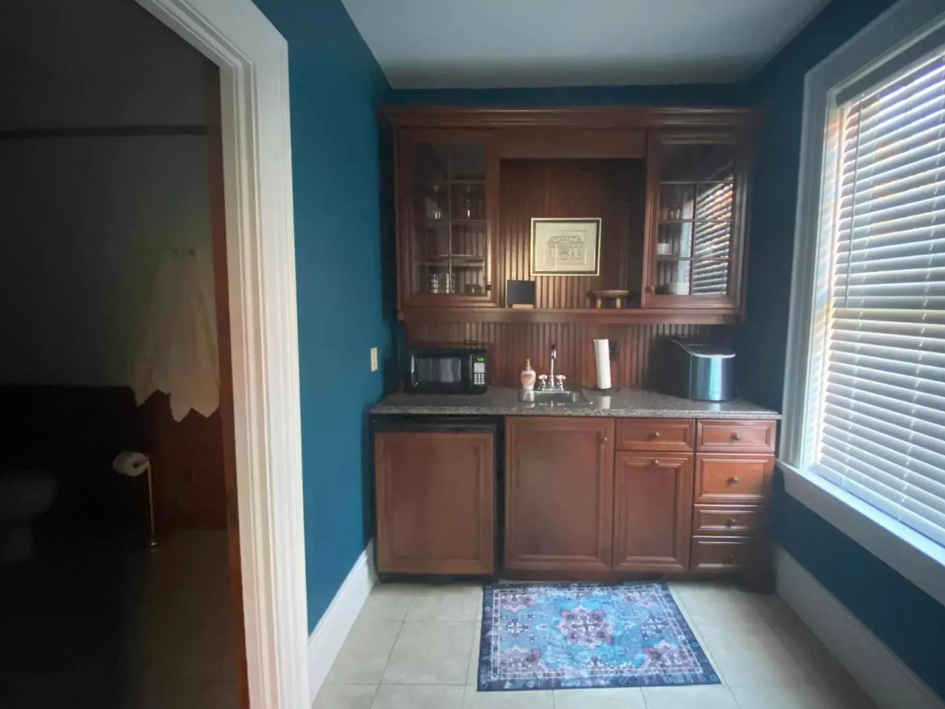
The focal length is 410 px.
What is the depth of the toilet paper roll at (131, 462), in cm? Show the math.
Edges: (112, 463), (150, 464)
Real size ~ 19.6 cm
Size in the image = sqrt((150 - 112)**2 + (464 - 463)**2) = 38 px
Depth = focal length * real size / size in the image = 410 * 19.6 / 38 = 211.5 cm
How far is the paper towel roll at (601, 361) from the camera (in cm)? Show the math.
Edges: (601, 338), (604, 390)
Real size ~ 30.7 cm
Size in the image = sqrt((604 - 601)**2 + (390 - 338)**2) = 52 px
Depth = focal length * real size / size in the image = 410 * 30.7 / 52 = 242.1 cm
